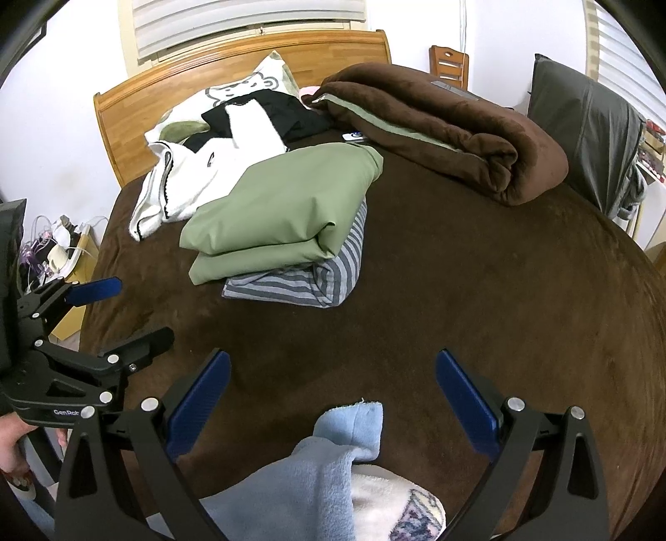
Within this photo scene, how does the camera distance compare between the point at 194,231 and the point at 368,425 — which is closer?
the point at 368,425

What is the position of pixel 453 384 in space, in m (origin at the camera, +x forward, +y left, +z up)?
(0.093, -0.051, -0.046)

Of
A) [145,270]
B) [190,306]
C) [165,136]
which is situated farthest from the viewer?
[165,136]

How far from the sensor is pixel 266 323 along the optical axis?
0.354 m

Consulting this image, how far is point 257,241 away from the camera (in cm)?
30.6

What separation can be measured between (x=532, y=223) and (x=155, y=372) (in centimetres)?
78.9

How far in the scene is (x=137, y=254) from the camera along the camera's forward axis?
0.460 m

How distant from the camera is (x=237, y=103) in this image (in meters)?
0.682

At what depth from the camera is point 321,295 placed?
36.5 centimetres

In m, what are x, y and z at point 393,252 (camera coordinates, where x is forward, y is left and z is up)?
(0.426, -0.105, 0.039)

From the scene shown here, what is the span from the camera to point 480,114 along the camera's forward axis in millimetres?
446

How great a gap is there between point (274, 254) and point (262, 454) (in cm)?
24.5

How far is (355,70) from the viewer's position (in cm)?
70.6

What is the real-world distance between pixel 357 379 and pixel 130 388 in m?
0.350

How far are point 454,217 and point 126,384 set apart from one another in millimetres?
555

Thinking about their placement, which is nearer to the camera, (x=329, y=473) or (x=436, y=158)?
(x=329, y=473)

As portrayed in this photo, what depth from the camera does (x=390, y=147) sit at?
2.224 ft

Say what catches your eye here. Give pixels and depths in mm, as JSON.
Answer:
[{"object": "pale blue fleece sleeve", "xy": [333, 450], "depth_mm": 173}]
